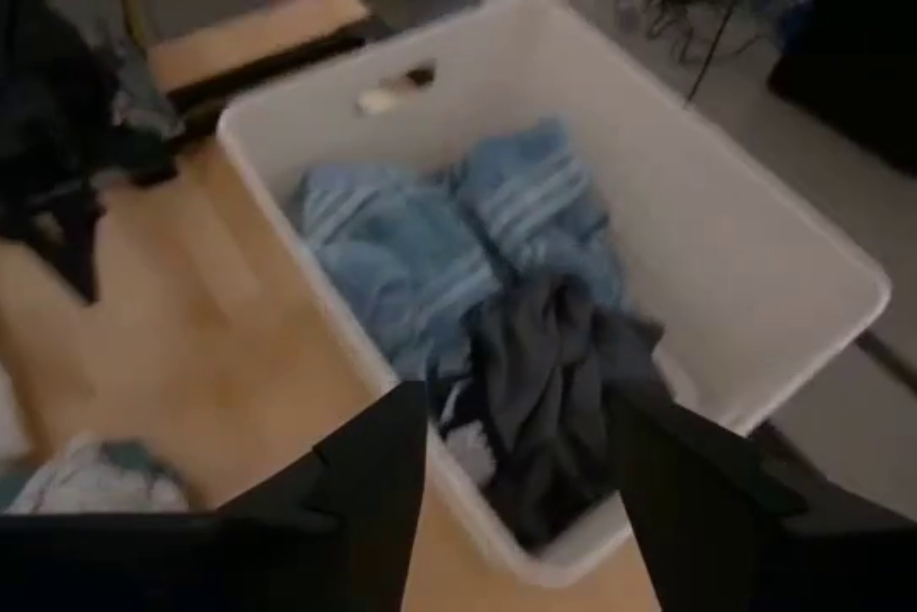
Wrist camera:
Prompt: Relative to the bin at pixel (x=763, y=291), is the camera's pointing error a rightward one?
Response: No

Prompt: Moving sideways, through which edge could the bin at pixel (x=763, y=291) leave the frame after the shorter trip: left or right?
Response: Right

